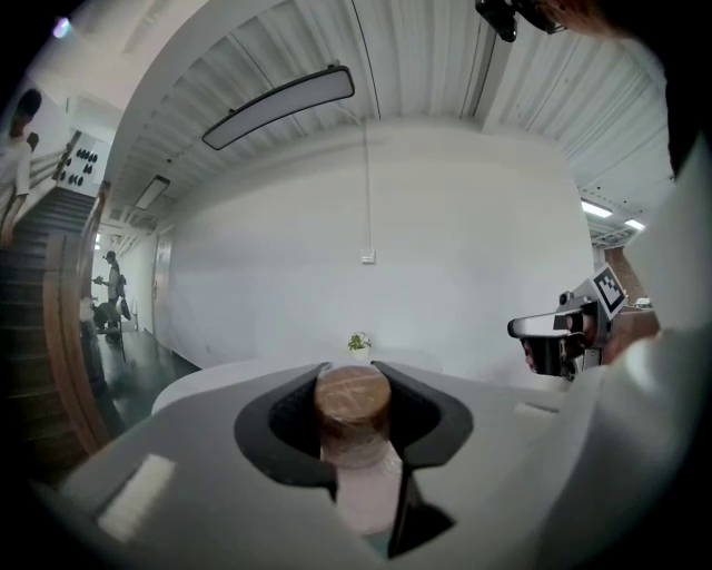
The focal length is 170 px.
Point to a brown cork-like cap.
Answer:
(353,401)

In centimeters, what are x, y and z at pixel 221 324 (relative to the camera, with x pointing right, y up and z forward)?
(-140.7, -44.4, 147.7)

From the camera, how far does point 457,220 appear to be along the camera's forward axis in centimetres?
99.6

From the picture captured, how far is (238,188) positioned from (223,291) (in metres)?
1.176

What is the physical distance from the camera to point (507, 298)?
34.51 inches

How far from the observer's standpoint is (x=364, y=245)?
1148mm

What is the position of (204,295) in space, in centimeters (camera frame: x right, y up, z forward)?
(-178.6, -15.3, 159.1)

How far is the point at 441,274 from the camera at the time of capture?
100.7cm

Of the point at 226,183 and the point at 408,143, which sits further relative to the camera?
the point at 226,183

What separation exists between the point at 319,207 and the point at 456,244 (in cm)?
104.5

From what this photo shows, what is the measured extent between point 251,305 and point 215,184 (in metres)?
1.898

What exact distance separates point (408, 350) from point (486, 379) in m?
0.597

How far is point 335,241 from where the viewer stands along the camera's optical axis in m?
1.204

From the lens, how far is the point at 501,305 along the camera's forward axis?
88.7 centimetres

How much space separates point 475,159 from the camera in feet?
3.186

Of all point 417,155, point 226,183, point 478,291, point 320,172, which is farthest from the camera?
point 226,183

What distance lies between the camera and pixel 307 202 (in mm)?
1291

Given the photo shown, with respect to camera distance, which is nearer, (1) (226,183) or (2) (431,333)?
(2) (431,333)
